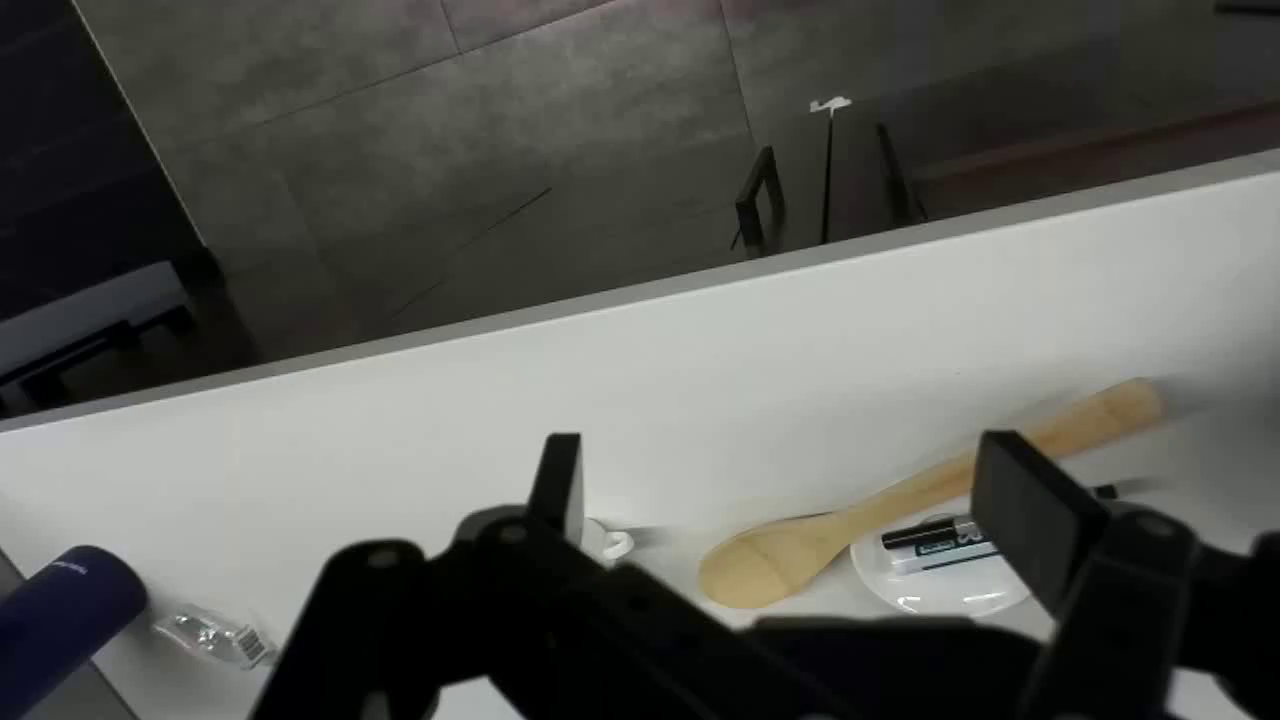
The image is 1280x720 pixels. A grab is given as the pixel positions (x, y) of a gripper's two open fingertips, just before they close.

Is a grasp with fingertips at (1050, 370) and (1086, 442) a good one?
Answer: Yes

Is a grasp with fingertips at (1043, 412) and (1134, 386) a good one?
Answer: No

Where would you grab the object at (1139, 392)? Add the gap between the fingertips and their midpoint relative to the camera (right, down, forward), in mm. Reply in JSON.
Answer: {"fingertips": [[1056, 350], [1096, 455]], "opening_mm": 73, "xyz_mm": [246, 23, 418]}

